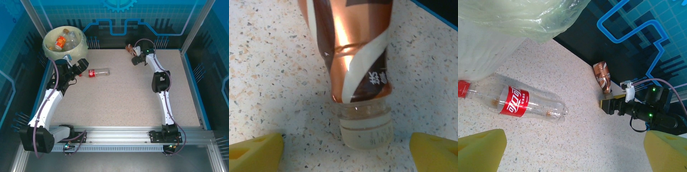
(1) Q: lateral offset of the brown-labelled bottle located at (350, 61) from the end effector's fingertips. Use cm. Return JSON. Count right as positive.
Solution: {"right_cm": 0.2}
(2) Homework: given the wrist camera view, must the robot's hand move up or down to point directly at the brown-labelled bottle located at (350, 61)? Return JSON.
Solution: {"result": "up"}
